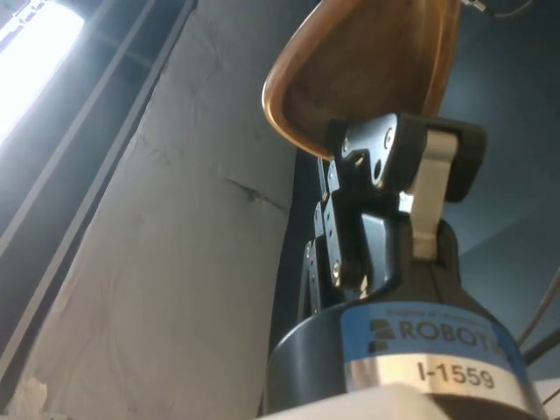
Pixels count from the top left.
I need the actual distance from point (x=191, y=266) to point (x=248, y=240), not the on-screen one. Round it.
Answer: It's about 0.3 meters.
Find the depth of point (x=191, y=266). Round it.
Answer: It's about 2.1 meters away.
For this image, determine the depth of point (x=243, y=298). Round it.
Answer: Roughly 2.1 meters.
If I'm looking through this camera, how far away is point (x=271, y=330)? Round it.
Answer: It's 2.1 meters away.
